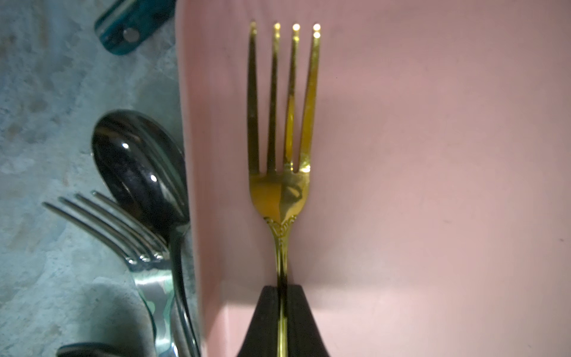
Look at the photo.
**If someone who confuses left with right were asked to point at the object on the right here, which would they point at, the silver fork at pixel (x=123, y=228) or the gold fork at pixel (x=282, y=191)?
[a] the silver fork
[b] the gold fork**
[a]

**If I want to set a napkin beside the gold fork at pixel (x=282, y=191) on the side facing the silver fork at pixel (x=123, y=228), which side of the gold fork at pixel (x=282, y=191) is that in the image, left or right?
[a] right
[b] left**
[b]

